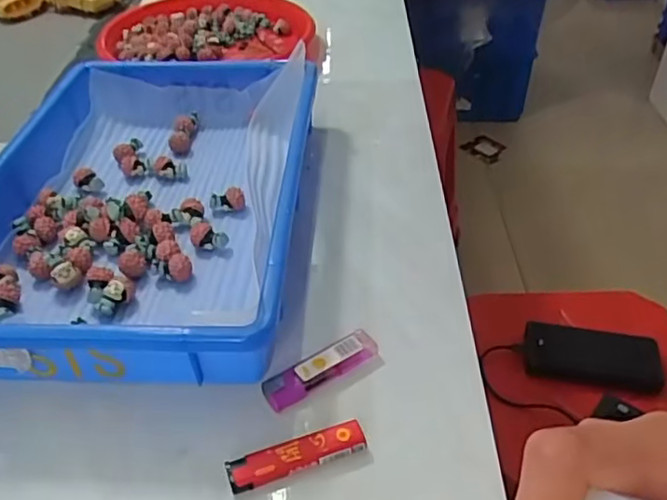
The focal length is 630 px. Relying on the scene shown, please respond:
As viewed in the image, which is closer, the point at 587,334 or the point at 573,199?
the point at 587,334

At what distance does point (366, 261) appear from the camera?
0.505 meters

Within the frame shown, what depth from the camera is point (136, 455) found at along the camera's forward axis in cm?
37.2

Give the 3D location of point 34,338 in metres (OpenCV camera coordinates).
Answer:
(-0.170, 0.050, 0.359)

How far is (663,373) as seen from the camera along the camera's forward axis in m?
0.764

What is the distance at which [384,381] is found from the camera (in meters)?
0.403

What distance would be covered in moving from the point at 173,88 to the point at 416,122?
0.250 meters

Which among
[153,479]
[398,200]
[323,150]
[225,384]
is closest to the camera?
[153,479]

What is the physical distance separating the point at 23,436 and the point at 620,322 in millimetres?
713

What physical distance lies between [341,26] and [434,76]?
0.390 meters

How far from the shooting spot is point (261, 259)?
1.315 ft

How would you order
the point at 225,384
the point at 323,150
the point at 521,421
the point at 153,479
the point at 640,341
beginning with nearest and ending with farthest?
the point at 153,479 < the point at 225,384 < the point at 323,150 < the point at 521,421 < the point at 640,341

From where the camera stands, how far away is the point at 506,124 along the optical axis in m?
2.204

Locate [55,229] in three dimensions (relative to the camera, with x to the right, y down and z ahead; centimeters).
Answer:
(-22.5, -1.7, 50.9)

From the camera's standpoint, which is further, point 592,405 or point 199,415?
point 592,405

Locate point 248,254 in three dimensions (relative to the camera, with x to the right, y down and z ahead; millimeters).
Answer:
(-66, 3, 491)

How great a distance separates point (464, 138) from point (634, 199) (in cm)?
56.4

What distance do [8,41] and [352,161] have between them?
0.641 m

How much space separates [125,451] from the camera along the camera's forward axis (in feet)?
1.228

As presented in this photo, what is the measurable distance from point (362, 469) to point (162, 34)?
0.638m

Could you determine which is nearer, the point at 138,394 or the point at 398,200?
the point at 138,394

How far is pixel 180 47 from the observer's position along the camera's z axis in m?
0.768

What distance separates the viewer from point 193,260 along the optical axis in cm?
48.7
